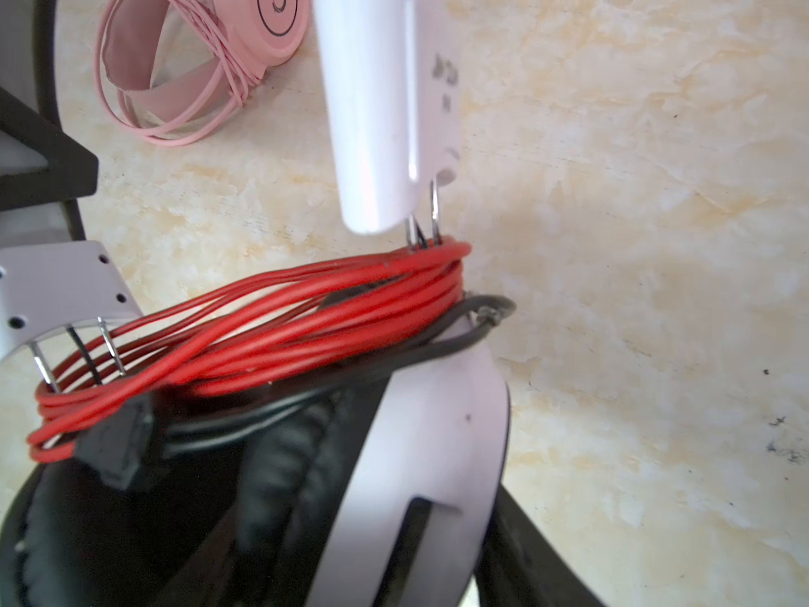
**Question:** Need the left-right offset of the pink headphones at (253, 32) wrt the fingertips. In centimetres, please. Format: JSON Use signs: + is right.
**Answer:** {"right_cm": -9.5}

